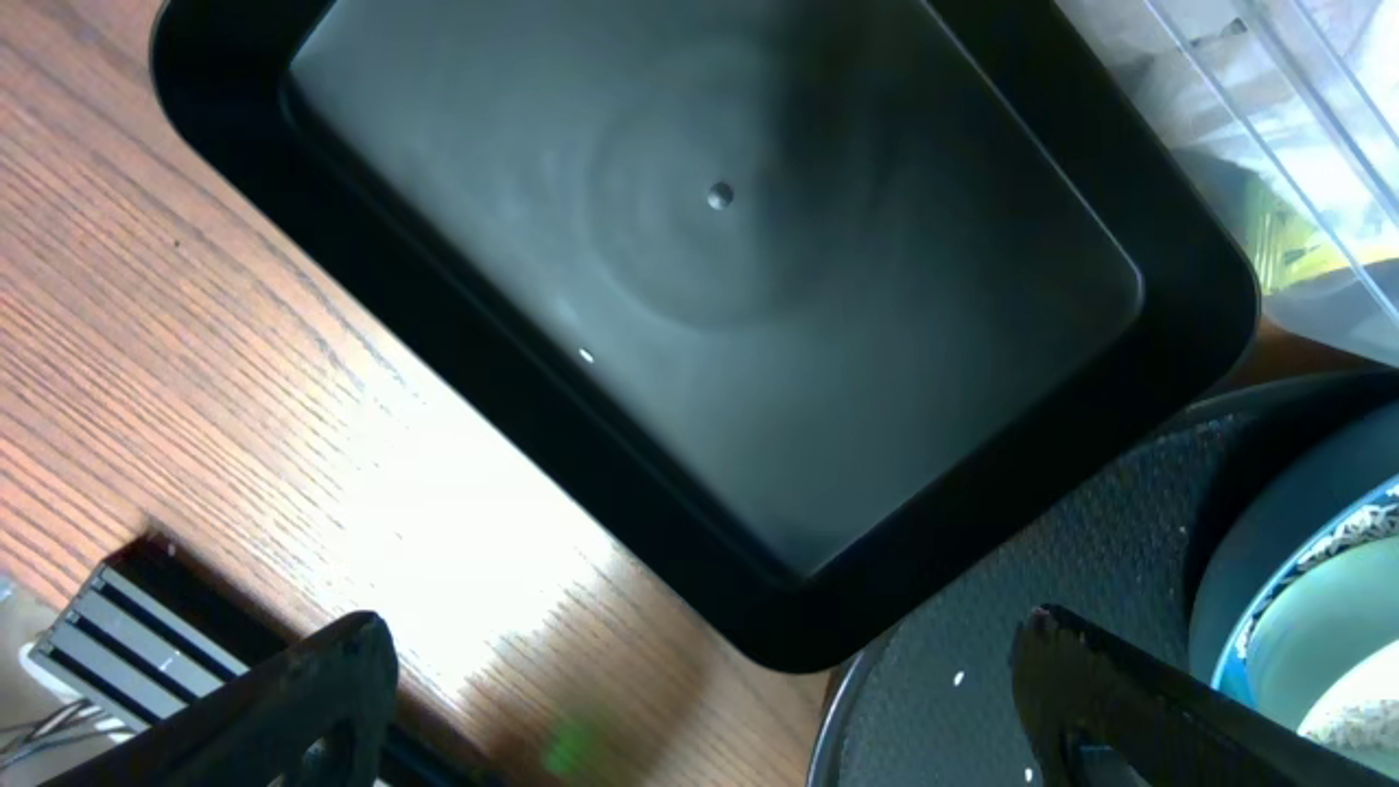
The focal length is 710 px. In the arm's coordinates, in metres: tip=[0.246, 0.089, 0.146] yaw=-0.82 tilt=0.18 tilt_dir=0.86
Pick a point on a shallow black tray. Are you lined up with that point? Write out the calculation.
Shallow black tray: at (866, 285)
Spot straight below the gripper: (712, 366)
Error right in the picture ≈ 0.051 m
Error up in the picture ≈ 0.029 m
Picture right, in the arm's axes = (cos(yaw), sin(yaw)) = (cos(-0.82), sin(-0.82)) = (0.682, -0.731)
Picture up, in the arm's axes = (-sin(yaw), cos(yaw)) = (0.731, 0.682)
Move = error right · picture right + error up · picture up = 0.051 · (0.682, -0.731) + 0.029 · (0.731, 0.682) = (0.056, -0.018) m
Target = tip + move = (0.246, 0.089) + (0.056, -0.018) = (0.302, 0.071) m
Length of the move = √(0.056² + (-0.018)²) = 0.059 m
Lined up (within 0.02 m)? 0.059 ≥ 0.02, so no
